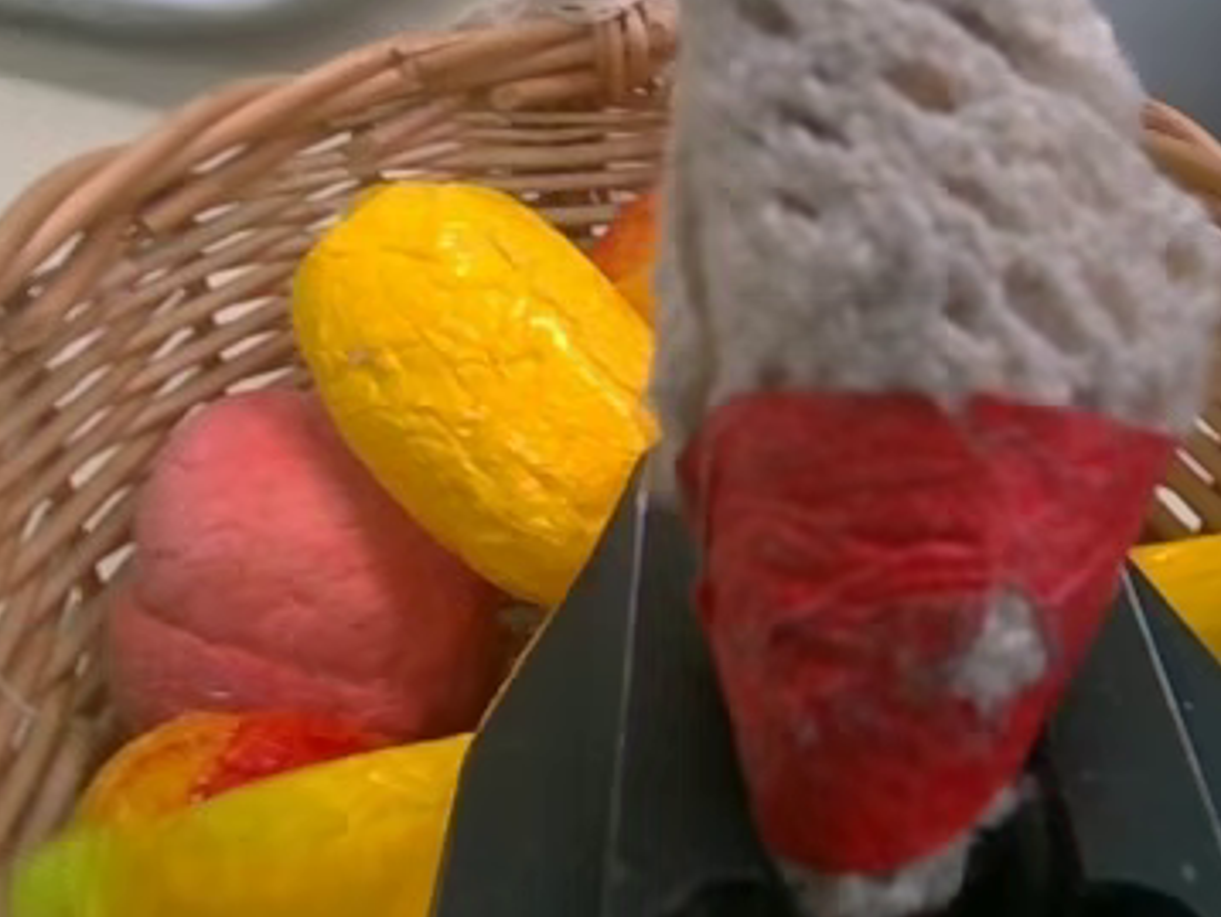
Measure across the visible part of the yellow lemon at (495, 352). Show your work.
Actual span ≈ 4.5 cm
Endpoints: (383, 486), (581, 252)
Apparent span = sqrt((581 - 383)^2 + (486 - 252)^2) = 307 px
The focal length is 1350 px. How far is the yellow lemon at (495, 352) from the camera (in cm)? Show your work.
Distance = focal length * actual span / apparent span = 1350 * 4.5 / 307 = 19.8 cm
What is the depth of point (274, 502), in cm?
19.3
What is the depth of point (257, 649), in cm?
18.9
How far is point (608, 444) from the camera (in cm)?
18.2
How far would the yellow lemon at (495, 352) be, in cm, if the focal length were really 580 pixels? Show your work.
Distance = focal length * actual span / apparent span = 580 * 4.5 / 307 = 8.5 cm
